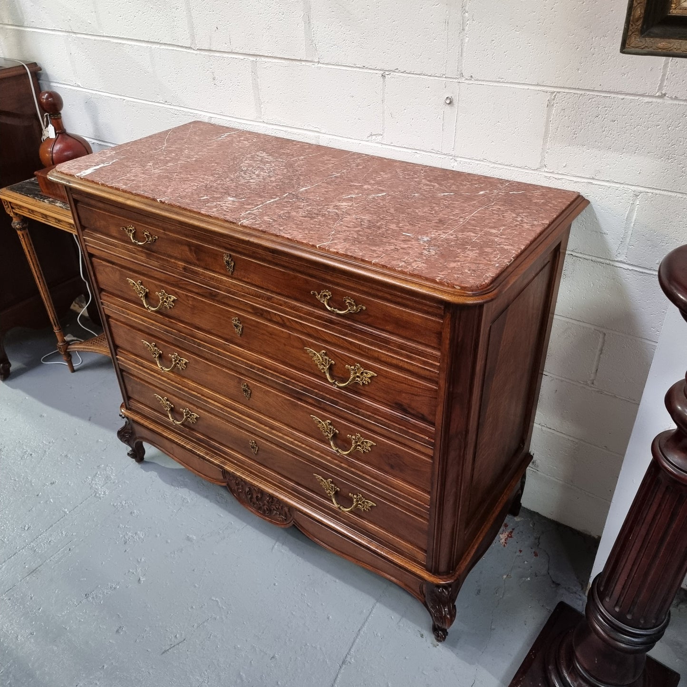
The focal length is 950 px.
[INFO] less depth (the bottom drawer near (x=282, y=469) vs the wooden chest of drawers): wooden chest of drawers
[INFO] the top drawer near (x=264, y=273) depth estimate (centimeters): 223
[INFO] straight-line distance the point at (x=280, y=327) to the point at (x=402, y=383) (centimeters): 35
